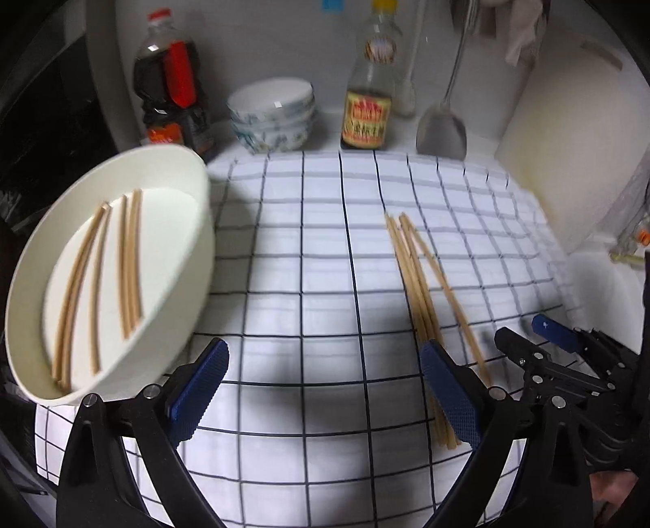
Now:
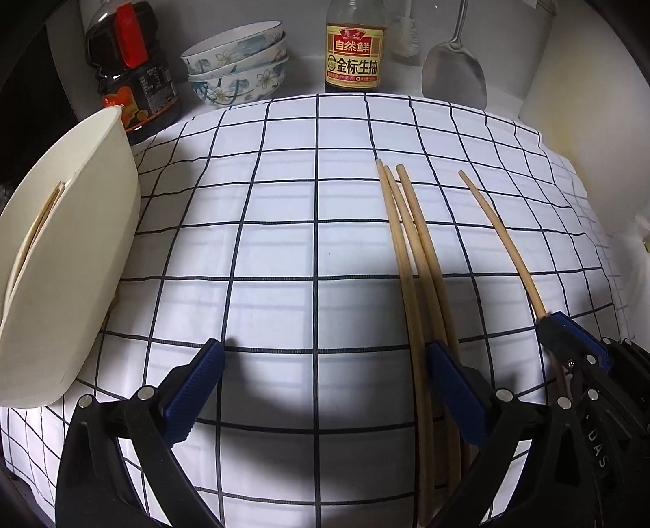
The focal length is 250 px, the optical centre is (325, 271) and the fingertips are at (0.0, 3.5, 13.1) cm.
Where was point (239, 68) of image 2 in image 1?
[280, 125]
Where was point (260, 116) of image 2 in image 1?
[297, 170]
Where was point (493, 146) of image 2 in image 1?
[469, 192]
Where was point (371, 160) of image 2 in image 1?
[381, 210]
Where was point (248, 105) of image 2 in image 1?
[286, 158]
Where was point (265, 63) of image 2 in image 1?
[300, 123]
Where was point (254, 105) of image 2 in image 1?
[291, 159]
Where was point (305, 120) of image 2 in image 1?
[332, 176]
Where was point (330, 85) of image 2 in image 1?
[346, 142]
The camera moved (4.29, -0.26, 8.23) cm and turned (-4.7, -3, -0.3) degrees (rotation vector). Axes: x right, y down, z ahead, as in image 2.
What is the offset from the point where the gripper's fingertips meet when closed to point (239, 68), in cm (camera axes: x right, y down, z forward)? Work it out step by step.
Same point in image 1: (280, 125)
Lens distortion: too large to triangulate
Depth by eye ≈ 17.0 cm
Right of the camera ≈ -8.3 cm
Down from the camera ≈ -19.7 cm
Offset = (right, down, depth) − fingertips = (-8.3, -19.7, 17.0) − (0.0, 3.5, 13.1) = (-8.3, -23.2, 3.9) cm
Between the fingers? no
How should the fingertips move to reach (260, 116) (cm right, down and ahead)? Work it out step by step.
Same point in image 1: (297, 170)
Lens distortion: too large to triangulate
Depth by eye ≈ 19.5 cm
Right of the camera ≈ -6.1 cm
Down from the camera ≈ -14.5 cm
Offset = (right, down, depth) − fingertips = (-6.1, -14.5, 19.5) − (0.0, 3.5, 13.1) = (-6.1, -18.0, 6.4) cm
Between the fingers? no
